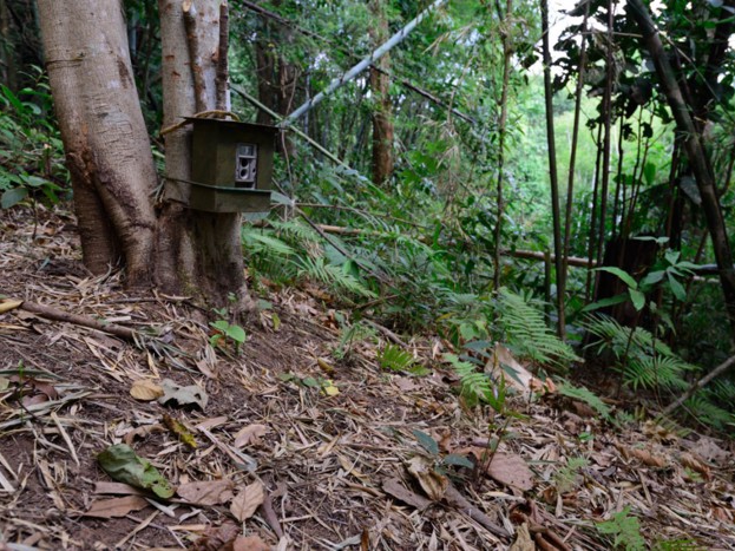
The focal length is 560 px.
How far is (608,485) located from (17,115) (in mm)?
3553

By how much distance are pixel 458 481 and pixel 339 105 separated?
351 centimetres

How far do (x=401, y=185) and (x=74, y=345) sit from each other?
2.80 m

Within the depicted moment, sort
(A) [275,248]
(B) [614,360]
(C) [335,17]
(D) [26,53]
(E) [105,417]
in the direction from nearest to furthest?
(E) [105,417] → (A) [275,248] → (B) [614,360] → (C) [335,17] → (D) [26,53]

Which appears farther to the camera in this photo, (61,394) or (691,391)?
(691,391)

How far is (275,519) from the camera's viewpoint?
122 centimetres

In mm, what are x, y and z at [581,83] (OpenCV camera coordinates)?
(1079, -971, 2800)

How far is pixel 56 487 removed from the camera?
3.65ft

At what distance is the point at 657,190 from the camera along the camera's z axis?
347cm

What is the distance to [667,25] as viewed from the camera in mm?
3148

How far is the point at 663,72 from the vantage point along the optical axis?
2969mm

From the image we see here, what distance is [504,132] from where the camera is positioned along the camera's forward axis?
263cm

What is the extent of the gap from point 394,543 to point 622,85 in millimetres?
3041

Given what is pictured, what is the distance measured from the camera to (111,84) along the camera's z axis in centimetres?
181

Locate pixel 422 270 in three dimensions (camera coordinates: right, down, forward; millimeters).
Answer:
(291, -25, 2919)

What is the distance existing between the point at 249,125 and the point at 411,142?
4.74 metres

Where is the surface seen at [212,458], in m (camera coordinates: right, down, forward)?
(-0.38, 0.44, 1.36)

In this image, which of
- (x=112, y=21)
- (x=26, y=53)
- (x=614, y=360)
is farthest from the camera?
(x=26, y=53)

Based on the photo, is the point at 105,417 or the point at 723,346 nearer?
the point at 105,417

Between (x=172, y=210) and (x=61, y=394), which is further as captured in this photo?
(x=172, y=210)

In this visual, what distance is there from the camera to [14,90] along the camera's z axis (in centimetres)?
496

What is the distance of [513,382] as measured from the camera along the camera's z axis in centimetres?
236

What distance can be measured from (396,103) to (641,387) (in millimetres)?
4334
